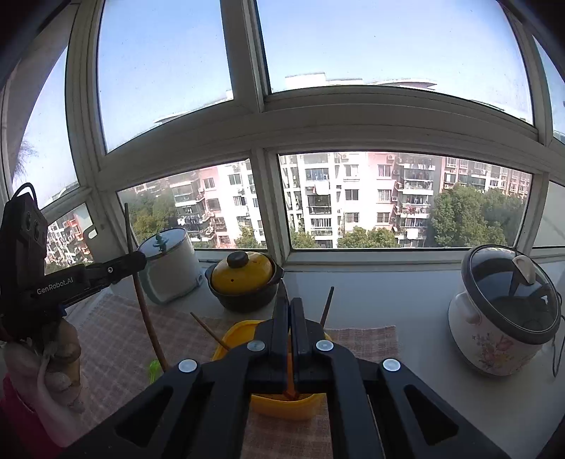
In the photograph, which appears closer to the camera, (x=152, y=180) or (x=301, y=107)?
(x=301, y=107)

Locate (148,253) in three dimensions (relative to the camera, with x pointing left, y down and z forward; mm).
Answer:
(364, 19, 501)

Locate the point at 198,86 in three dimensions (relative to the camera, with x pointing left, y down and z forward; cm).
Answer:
(21.9, -40.5, 41.1)

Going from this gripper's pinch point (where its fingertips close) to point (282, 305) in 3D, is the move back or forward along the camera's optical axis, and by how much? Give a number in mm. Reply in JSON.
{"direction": "back", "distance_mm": 19}

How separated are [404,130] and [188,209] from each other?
0.66m

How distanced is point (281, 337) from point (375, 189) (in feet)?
1.70

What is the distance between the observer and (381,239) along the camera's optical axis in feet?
1.90

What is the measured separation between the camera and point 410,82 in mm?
342

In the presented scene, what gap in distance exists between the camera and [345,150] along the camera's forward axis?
461 mm

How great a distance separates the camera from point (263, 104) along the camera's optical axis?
0.42 metres

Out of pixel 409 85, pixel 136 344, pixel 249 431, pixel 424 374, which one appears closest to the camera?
pixel 249 431

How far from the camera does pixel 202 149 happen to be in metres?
0.48

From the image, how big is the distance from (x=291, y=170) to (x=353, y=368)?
51.9 centimetres

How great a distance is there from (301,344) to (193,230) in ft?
2.33

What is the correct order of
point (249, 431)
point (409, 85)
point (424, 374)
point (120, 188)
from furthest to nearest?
1. point (120, 188)
2. point (409, 85)
3. point (424, 374)
4. point (249, 431)

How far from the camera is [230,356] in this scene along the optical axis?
0.07 meters

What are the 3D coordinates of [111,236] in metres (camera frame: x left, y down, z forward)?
(0.737, -0.041, 0.710)

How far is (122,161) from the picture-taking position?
0.55 metres

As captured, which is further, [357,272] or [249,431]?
[357,272]

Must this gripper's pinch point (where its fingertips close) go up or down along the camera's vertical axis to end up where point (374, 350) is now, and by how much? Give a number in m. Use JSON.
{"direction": "down", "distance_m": 0.161}

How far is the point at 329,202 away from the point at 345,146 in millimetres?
163

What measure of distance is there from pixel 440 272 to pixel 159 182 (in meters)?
0.93

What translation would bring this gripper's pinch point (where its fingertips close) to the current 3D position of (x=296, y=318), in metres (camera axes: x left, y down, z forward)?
(-0.004, -0.002, -0.029)

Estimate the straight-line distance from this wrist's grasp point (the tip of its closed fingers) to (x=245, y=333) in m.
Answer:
0.20

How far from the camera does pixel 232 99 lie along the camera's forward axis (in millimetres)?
418

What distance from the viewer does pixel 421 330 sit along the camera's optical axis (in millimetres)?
366

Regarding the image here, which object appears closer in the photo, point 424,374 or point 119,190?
point 424,374
